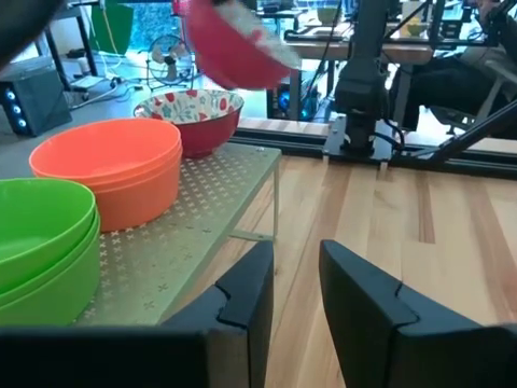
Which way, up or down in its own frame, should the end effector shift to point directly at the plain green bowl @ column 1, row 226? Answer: down
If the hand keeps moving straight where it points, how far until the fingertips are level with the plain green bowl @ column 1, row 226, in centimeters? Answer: 12.0
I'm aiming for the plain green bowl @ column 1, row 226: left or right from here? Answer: left
